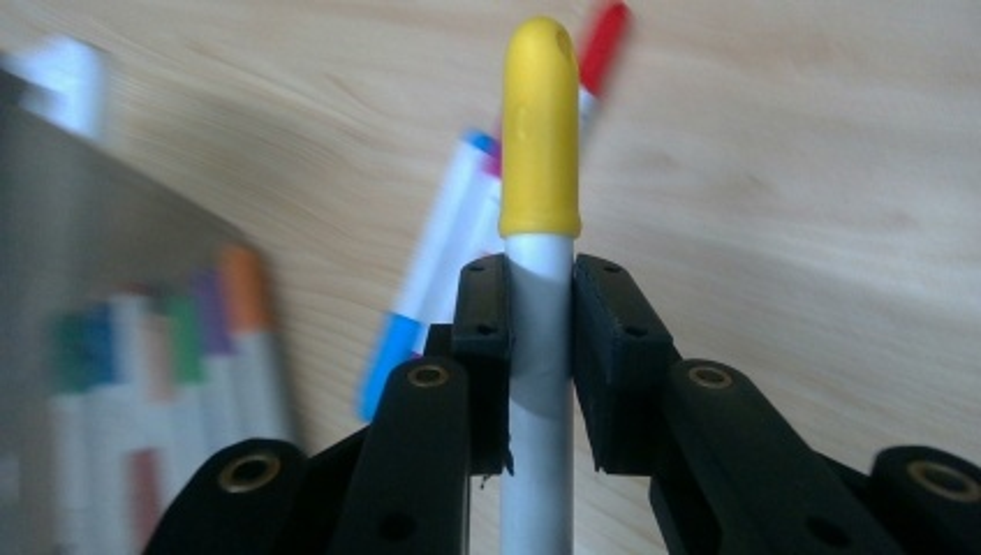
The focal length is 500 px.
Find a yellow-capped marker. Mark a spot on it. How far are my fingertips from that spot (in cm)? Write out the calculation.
Where the fingertips would meet: pixel (529, 306), depth ≈ 11.2 cm
Yellow-capped marker: pixel (540, 126), depth ≈ 9.9 cm
Ahead = object depth - fingertip depth = 9.9 - 11.2 = -1.3 cm
Right of the fingertips ≈ 0.1 cm
Down from the fingertips ≈ -3.6 cm
Total distance = √(ahead² + right² + down²) = √((-1.3)² + 0.1² + (-3.6)²) = 3.8 cm
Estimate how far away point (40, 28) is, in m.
0.377
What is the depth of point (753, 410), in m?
0.064
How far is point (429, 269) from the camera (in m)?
0.218
